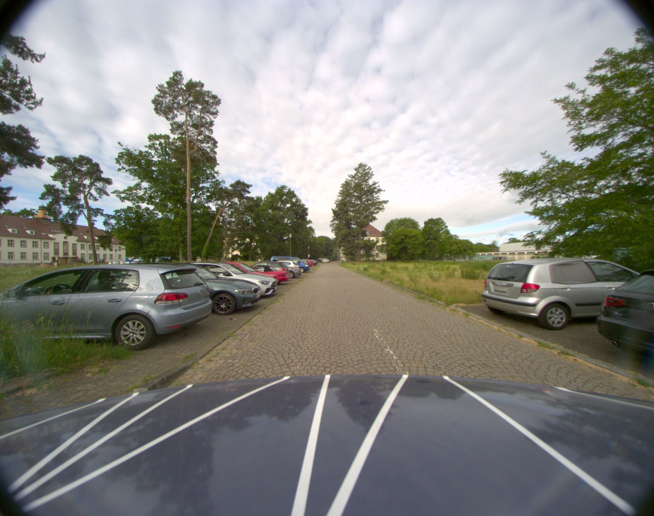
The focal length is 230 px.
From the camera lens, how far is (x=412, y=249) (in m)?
66.0

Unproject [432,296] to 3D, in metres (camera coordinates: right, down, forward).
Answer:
(4.21, 1.45, 9.25)

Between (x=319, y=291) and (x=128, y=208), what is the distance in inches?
3073

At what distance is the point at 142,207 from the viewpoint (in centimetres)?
6464

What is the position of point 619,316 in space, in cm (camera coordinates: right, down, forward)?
(413, 79, 325)

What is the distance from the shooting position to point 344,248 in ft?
227

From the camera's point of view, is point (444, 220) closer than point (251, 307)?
No

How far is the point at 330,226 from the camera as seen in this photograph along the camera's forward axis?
73.1 meters

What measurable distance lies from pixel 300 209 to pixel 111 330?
7470cm

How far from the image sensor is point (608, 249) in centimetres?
684

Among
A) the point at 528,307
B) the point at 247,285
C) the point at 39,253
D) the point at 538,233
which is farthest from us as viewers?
the point at 39,253

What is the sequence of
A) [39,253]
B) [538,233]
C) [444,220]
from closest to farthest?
[538,233] → [444,220] → [39,253]

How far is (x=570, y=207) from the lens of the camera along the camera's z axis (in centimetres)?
713

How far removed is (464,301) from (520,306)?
3.26 metres

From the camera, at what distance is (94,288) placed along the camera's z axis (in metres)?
4.13

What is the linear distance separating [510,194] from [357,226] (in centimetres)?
5782

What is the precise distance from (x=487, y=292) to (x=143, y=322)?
7.62m

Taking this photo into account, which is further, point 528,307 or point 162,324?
point 528,307

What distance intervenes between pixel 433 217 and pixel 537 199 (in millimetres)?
52747

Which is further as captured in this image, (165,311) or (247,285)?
(247,285)

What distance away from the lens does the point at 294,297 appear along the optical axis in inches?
403

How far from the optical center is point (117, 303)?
387cm

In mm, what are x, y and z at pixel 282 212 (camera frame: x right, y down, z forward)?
(-14621, -15493, 73421)
